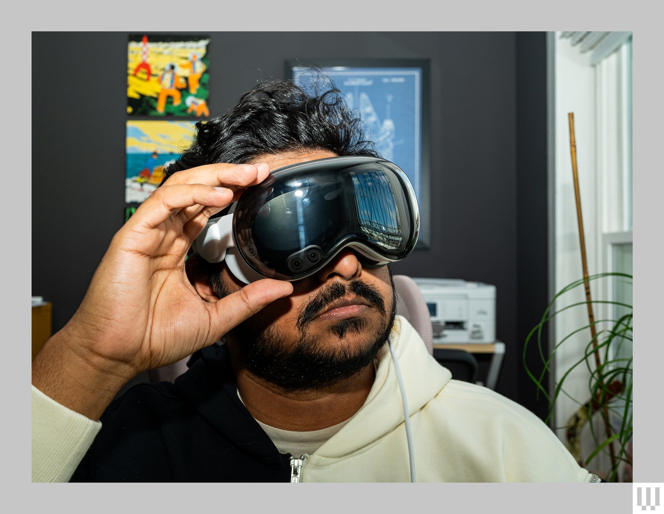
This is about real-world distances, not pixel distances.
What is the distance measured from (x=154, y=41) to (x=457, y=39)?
1.96 meters

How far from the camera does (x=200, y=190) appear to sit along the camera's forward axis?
74 centimetres

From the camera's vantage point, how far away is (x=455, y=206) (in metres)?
3.15

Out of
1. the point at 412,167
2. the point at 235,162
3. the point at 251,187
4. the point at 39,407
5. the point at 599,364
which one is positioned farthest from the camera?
the point at 412,167

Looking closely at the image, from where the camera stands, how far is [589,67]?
7.98 ft

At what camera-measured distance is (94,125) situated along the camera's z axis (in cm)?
318

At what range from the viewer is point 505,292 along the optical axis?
3.15 metres

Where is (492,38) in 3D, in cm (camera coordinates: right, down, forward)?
(103, -140, 312)

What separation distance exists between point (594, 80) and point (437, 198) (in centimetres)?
108

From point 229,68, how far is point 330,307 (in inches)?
106

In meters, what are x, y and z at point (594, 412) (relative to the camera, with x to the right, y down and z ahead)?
(1.12, 0.67, 2.08)

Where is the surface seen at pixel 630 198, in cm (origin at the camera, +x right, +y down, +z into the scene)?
(136, -27, 222)

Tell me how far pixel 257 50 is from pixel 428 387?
2.75 meters

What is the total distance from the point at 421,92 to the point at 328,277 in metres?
2.50

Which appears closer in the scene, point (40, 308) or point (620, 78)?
point (620, 78)

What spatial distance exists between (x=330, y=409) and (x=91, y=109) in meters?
2.93

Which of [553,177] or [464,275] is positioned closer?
[553,177]

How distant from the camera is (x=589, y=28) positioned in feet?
4.05

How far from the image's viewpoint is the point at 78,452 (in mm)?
694

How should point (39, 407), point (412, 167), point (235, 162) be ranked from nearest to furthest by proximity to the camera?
point (39, 407) → point (235, 162) → point (412, 167)

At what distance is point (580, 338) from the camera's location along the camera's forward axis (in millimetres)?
2396

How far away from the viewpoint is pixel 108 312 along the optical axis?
29.1 inches

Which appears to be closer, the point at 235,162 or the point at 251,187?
the point at 251,187
